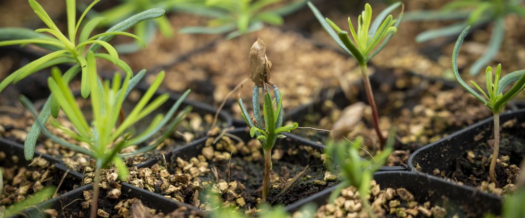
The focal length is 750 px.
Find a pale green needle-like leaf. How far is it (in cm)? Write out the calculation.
Location: (455, 65)
Edges: (459, 35), (483, 103)
Span in the image = √((483 − 459)² + (103 − 35)²) = 72 px
Physical span ≈ 1.8 cm
Depth = focal length × physical span / span in the image = 750 × 1.8 / 72 = 18.8 cm
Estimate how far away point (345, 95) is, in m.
0.274
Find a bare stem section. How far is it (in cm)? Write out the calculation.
Location: (372, 104)
Edges: (362, 65), (382, 149)
Span in the image = √((382 − 362)² + (149 − 65)²) = 86 px
Physical span ≈ 2.5 cm
Depth = focal length × physical span / span in the image = 750 × 2.5 / 86 = 21.8 cm
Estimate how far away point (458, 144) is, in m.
0.211
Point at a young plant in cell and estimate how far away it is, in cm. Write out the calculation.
Location: (268, 110)
Edges: (259, 38), (265, 199)
Span in the image = √((265 − 259)² + (199 − 38)²) = 161 px
Physical span ≈ 4.1 cm
Depth = focal length × physical span / span in the image = 750 × 4.1 / 161 = 19.1 cm
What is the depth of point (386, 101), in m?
0.269
